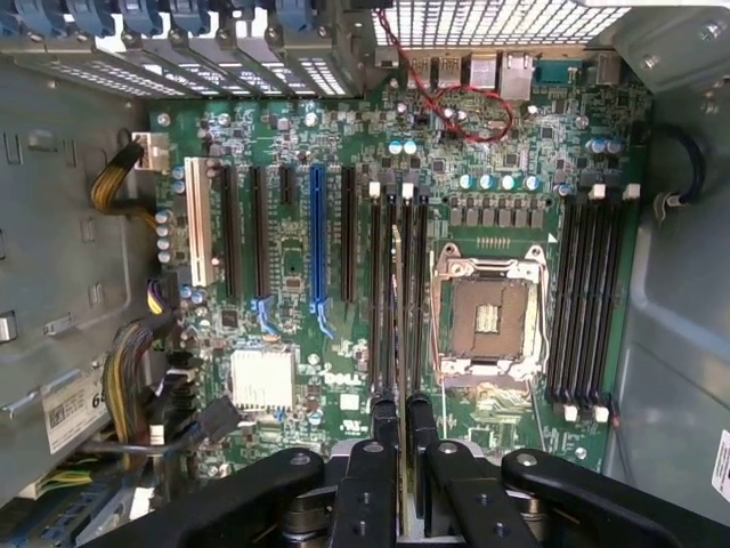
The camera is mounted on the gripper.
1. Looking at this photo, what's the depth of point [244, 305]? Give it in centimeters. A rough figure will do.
32
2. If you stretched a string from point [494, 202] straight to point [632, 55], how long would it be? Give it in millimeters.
106
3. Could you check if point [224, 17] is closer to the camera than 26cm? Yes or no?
yes
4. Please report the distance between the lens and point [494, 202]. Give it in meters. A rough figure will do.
0.29
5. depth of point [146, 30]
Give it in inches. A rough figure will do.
7
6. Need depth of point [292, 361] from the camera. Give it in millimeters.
320
